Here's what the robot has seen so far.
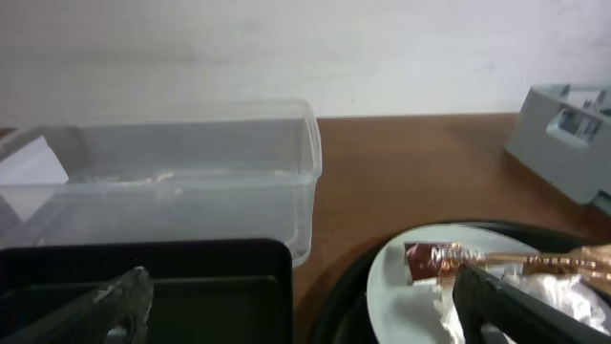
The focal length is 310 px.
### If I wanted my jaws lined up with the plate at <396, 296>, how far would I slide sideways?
Right by 7.7 cm

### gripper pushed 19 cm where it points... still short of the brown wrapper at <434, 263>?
No

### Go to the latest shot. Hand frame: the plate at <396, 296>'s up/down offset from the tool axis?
Down by 13.6 cm

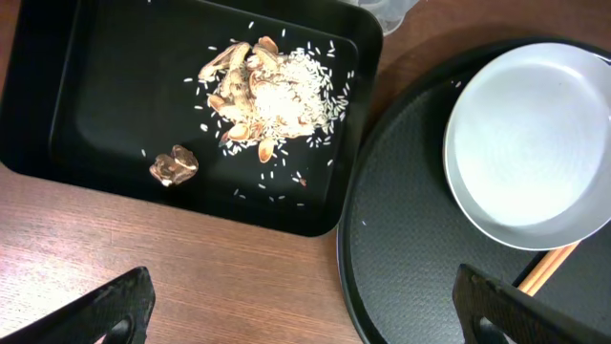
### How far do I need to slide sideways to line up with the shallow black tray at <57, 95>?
Left by 21.2 cm

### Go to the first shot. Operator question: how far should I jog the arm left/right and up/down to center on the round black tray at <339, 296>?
Right by 2.8 cm / down by 13.1 cm

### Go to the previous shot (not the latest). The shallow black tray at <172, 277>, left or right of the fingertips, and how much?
Left by 12.4 cm

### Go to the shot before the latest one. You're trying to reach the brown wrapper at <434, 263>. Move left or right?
Right

